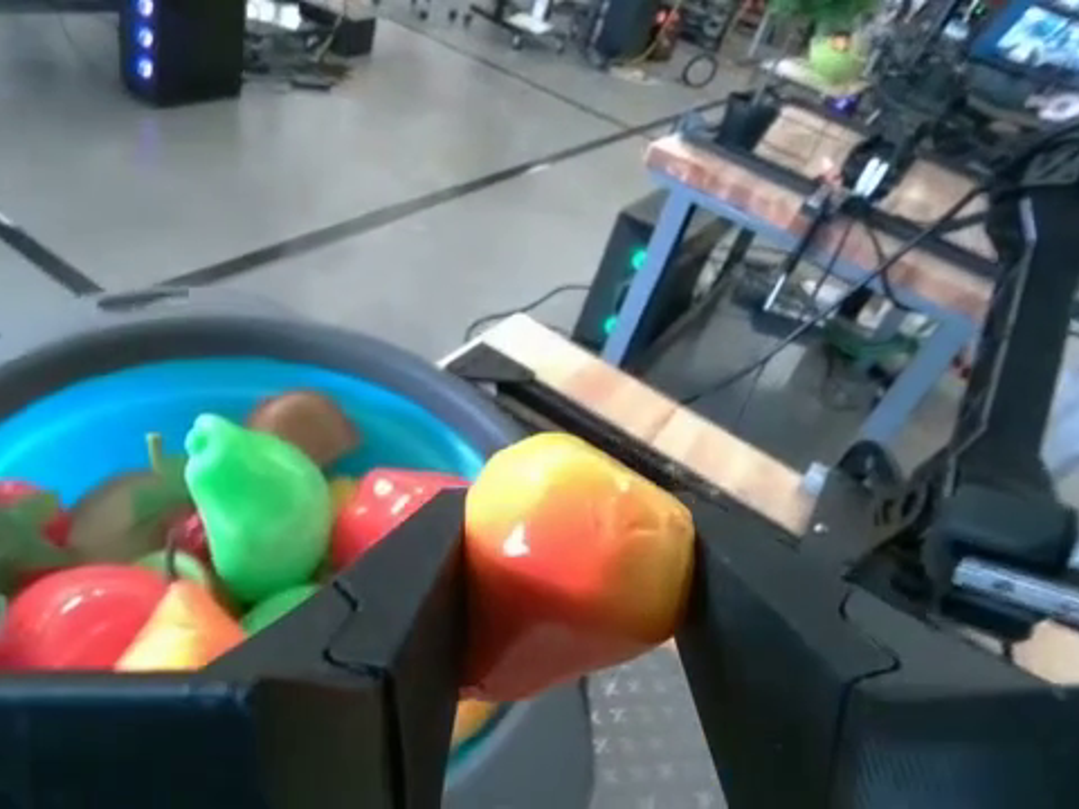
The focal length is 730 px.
Tell me which is smaller in real life, the fruit at x=257, y=484 or the orange toy pear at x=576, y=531.
the orange toy pear

Moving the fruit at x=257, y=484 so it sits at the orange toy pear: farther from the camera, or closer to the camera?
closer

hey, in this photo is the orange toy pear on the left or right side of the fruit at x=257, y=484?
right

